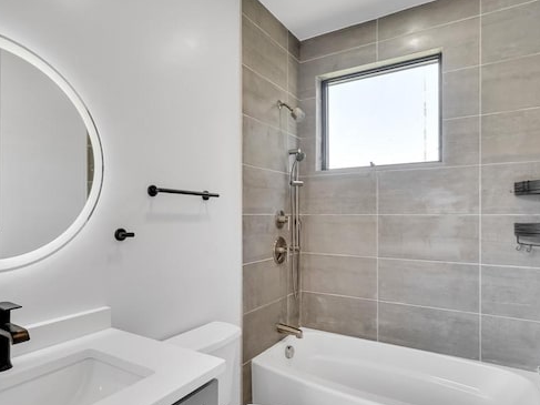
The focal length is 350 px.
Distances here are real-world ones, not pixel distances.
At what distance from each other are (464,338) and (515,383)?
327 millimetres

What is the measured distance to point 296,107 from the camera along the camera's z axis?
278 cm

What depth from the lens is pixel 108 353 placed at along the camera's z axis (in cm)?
103

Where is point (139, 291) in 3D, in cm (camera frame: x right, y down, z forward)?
(-55, 38, 142)

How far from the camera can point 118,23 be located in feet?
4.52

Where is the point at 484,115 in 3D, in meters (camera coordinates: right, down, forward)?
(1.30, -0.53, 2.20)

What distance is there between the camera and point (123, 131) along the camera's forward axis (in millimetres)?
1386

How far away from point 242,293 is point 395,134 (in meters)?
1.58

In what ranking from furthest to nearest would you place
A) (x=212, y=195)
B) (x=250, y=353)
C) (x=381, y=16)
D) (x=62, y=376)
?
(x=381, y=16)
(x=250, y=353)
(x=212, y=195)
(x=62, y=376)

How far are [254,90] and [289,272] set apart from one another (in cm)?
132

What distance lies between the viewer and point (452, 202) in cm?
227

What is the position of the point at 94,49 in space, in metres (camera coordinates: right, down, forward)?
(-0.66, -0.58, 1.29)

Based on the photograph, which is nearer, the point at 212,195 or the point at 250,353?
the point at 212,195

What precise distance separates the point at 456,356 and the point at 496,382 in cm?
24

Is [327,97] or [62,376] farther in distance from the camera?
[327,97]

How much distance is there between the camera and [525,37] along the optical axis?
212cm

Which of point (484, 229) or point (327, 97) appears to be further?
point (327, 97)

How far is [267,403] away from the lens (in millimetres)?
1974

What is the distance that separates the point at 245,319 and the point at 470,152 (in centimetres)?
174

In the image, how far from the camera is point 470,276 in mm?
2213

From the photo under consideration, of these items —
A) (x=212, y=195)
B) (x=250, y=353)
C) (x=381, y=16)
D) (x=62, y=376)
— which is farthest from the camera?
(x=381, y=16)

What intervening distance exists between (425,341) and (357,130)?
157cm

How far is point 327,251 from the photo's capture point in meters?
2.66
